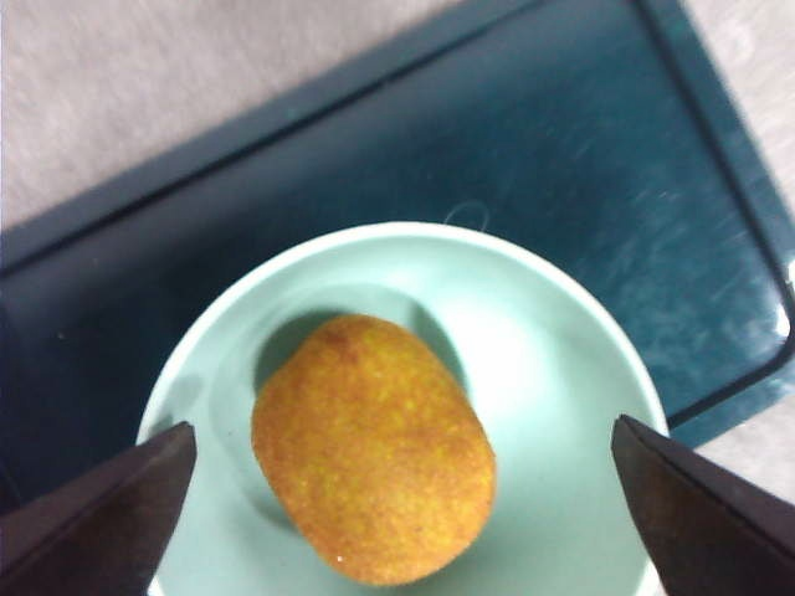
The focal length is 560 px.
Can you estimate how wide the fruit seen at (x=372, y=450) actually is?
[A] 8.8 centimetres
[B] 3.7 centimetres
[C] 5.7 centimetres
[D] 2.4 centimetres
[C] 5.7 centimetres

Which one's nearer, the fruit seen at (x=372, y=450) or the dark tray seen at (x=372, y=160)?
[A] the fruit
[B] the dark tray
[A] the fruit

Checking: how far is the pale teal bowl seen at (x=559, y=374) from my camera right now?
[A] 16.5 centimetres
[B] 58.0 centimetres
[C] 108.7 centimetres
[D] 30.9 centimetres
[A] 16.5 centimetres

